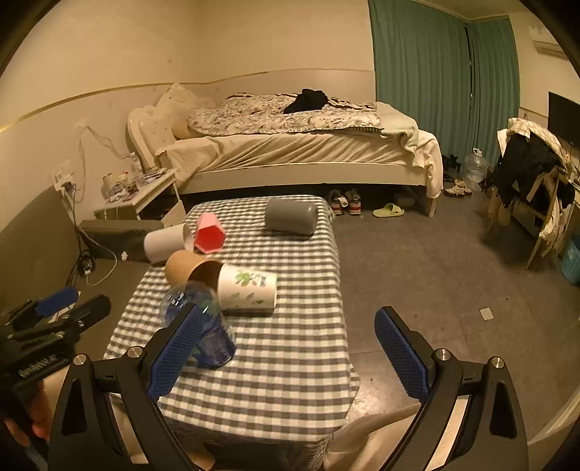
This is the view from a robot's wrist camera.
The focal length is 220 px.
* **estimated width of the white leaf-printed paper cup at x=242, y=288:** 0.08 m
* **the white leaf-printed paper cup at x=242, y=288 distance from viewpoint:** 0.30 m
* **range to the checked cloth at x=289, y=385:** 0.23 m
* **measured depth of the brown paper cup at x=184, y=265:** 0.31 m
